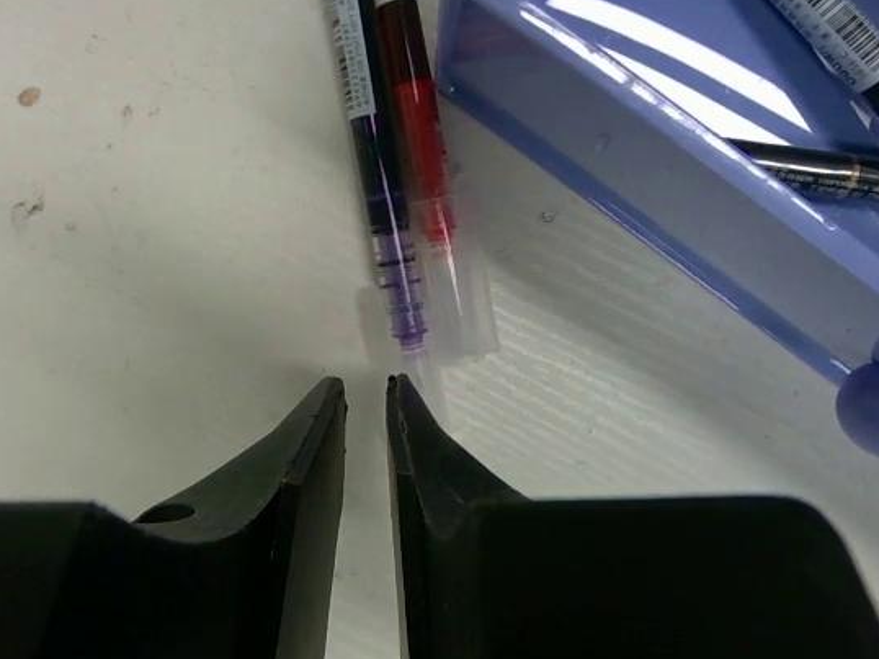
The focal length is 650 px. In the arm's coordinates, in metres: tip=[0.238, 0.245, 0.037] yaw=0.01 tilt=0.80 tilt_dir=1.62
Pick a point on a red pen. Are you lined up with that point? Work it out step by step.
Red pen: at (459, 309)
Going straight down, the gripper lands at: (370, 380)
Error right in the image ≈ 0.022 m
Error up in the image ≈ 0.018 m
Image right, in the arm's axes = (cos(yaw), sin(yaw)) = (cos(0.01), sin(0.01)) = (1.000, 0.010)
Image up, in the arm's axes = (-sin(yaw), cos(yaw)) = (-0.010, 1.000)
Move = error right · image right + error up · image up = 0.022 · (1.000, 0.010) + 0.018 · (-0.010, 1.000) = (0.022, 0.018) m
Goal = tip + move = (0.238, 0.245) + (0.022, 0.018) = (0.260, 0.263) m
Length of the move = √(0.022² + 0.018²) = 0.028 m
Lined up (within 0.02 m)? 0.028 ≥ 0.02, so no
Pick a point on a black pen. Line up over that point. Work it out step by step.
Black pen: at (816, 172)
Going straight down, the gripper lands at: (370, 380)
Error right in the image ≈ 0.099 m
Error up in the image ≈ 0.048 m
Image right, in the arm's axes = (cos(yaw), sin(yaw)) = (cos(0.01), sin(0.01)) = (1.000, 0.010)
Image up, in the arm's axes = (-sin(yaw), cos(yaw)) = (-0.010, 1.000)
Move = error right · image right + error up · image up = 0.099 · (1.000, 0.010) + 0.048 · (-0.010, 1.000) = (0.099, 0.049) m
Goal = tip + move = (0.238, 0.245) + (0.099, 0.049) = (0.337, 0.294) m
Length of the move = √(0.099² + 0.049²) = 0.110 m
Already lined up (within 0.02 m)? 0.110 ≥ 0.02, so no
